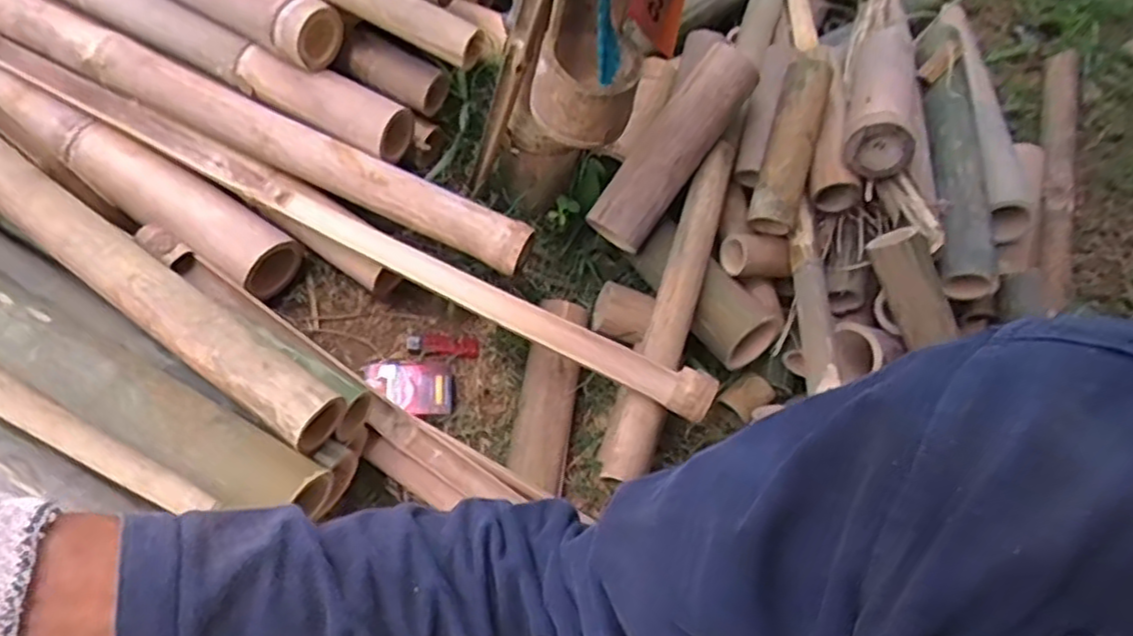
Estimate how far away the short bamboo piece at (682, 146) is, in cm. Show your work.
Edge pixels: (742, 51), (607, 239)
True span ≈ 27.5 cm
Span in the image = √((742 - 607)² + (239 - 51)²) = 231 px
Focal length ≈ 690 px
Depth = focal length × true span / span in the image = 690 × 27.5 / 231 = 82.1 cm
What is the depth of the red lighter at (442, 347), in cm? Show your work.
Edge pixels: (405, 342), (480, 348)
True span ≈ 8.9 cm
Span in the image = √((480 - 405)² + (348 - 342)²) = 75 px
Depth = focal length × true span / span in the image = 690 × 8.9 / 75 = 81.9 cm
